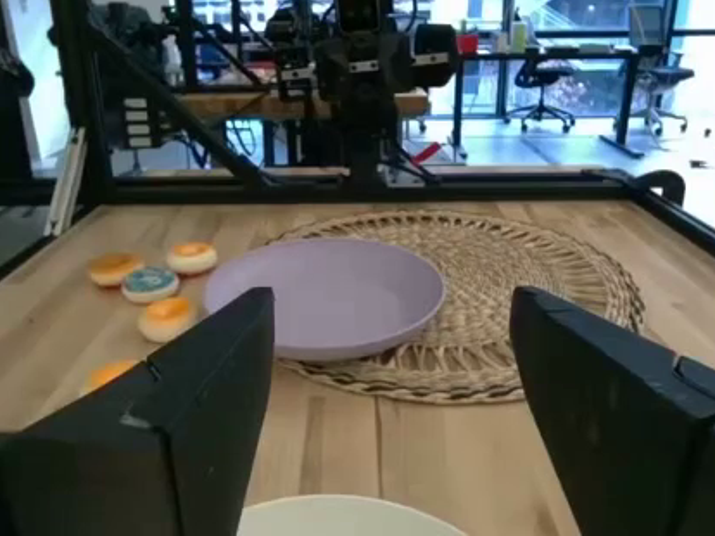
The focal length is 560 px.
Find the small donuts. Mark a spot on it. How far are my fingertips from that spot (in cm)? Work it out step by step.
Where the fingertips would meet: at (406, 317), depth ≈ 10.9 cm
Small donuts: at (149, 280), depth ≈ 51.4 cm
Forward = object depth - fingertip depth = 51.4 - 10.9 = 40.5 cm
Right of the fingertips ≈ -19.6 cm
Down from the fingertips ≈ 3.6 cm
Total distance = √(forward² + right² + down²) = √(40.5² + (-19.6)² + 3.6²) = 45.1 cm
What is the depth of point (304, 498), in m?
0.266
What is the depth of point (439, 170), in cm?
84.0
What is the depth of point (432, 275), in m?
0.486
